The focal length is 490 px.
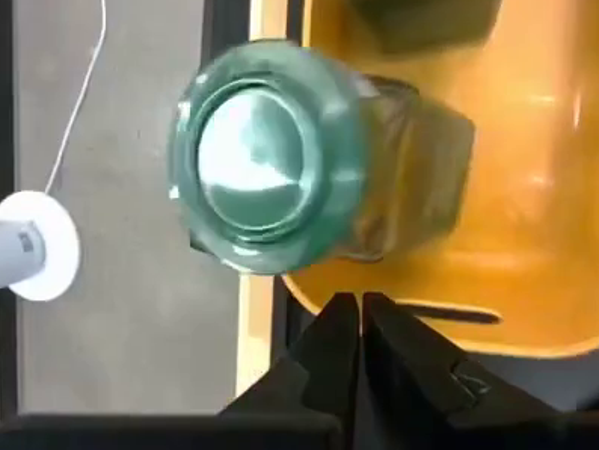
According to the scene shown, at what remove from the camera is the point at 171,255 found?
3.922ft

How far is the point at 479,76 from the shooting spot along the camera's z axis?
6.94 inches

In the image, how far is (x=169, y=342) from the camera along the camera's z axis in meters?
1.227

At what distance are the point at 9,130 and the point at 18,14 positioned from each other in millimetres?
297

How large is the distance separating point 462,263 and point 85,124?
123.7cm

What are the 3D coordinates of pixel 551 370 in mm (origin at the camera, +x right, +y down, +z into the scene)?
(98, 57, 186)

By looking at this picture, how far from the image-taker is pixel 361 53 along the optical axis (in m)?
0.173

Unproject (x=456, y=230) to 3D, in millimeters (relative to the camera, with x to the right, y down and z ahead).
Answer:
(60, 2, 185)

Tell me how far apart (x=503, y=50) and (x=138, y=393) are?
130.6cm

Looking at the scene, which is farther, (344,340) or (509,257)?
(509,257)

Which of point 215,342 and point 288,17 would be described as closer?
point 288,17

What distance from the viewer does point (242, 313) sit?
0.223 m

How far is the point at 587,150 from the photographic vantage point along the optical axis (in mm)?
163

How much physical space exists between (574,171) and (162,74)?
1.115 meters

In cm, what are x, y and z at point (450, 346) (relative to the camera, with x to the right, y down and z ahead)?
(2.4, 1.9, 7.7)

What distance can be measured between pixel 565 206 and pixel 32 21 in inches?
55.94

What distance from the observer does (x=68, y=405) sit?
135.1cm

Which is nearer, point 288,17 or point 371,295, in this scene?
point 371,295

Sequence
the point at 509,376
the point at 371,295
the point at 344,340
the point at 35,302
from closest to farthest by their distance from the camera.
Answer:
the point at 344,340 < the point at 371,295 < the point at 509,376 < the point at 35,302

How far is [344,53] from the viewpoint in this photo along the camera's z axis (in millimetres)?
170

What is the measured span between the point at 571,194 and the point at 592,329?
0.202 ft

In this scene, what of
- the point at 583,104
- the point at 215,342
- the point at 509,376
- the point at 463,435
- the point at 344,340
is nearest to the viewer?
the point at 463,435

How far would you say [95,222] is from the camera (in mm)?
1258
